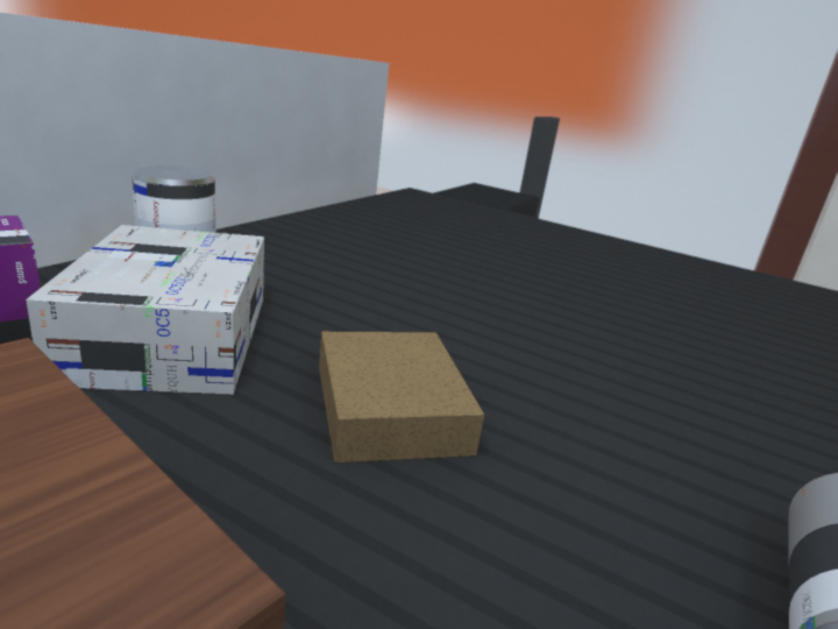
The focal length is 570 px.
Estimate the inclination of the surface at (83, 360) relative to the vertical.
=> About 0°
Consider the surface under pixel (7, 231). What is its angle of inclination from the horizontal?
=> About 0°
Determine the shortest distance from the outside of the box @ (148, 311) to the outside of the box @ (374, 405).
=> About 0.060 m
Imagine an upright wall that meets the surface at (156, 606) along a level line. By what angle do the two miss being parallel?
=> About 90°
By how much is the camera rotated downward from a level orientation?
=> About 23°
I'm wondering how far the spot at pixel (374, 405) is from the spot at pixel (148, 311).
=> About 0.164 m
